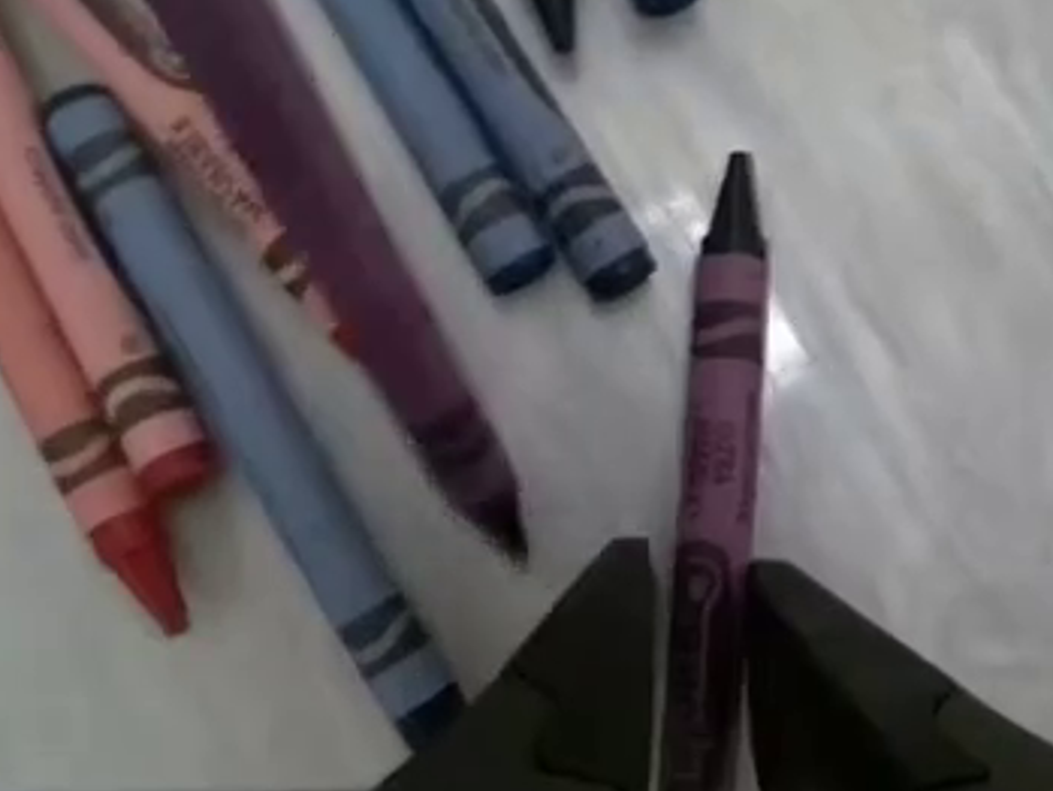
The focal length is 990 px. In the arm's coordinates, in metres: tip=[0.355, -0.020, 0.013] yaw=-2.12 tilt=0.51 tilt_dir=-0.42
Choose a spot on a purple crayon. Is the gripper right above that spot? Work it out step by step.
Purple crayon: at (710, 415)
Where the gripper would land: (701, 601)
Gap right in the picture: about 0.001 m
Gap up in the picture: about 0.019 m
Picture right, in the arm's axes = (cos(yaw), sin(yaw)) = (cos(-2.12), sin(-2.12)) = (-0.522, -0.853)
Picture up, in the arm's axes = (-sin(yaw), cos(yaw)) = (0.853, -0.522)
Move = gap right * picture right + gap up * picture up = 0.001 * (-0.522, -0.853) + 0.019 * (0.853, -0.522) = (0.016, -0.011) m
Goal = tip + move = (0.355, -0.020) + (0.016, -0.011) = (0.371, -0.031) m
Length of the move = sqrt(0.016^2 + (-0.011)^2) = 0.019 m
Lined up (within 0.02 m)? 0.019 < 0.02, so yes
